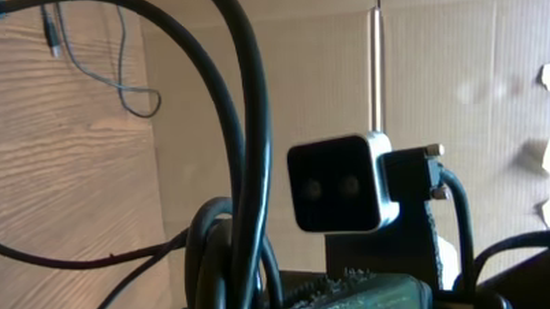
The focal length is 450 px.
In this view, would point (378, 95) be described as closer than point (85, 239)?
No

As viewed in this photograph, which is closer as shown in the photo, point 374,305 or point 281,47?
point 374,305

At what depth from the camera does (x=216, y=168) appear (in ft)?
2.896

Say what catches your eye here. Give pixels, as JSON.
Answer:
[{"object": "separate cable", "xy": [118, 84]}]

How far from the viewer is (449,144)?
83.7cm

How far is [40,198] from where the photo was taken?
1.605 ft

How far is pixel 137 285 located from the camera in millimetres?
756

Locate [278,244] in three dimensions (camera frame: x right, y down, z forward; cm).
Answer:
(0.5, 18.2, 90.3)

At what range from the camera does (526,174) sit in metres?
0.837

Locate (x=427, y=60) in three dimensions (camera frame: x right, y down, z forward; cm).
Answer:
(26.1, -16.2, 81.2)

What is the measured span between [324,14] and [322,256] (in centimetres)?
45.9

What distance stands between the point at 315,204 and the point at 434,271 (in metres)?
0.054

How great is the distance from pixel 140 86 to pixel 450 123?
0.567 meters

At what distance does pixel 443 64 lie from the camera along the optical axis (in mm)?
810

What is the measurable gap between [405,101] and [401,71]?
0.176 feet

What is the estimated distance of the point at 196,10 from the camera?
2.719 ft

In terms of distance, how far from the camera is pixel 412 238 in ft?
0.616

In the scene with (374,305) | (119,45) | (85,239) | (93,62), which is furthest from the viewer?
(119,45)
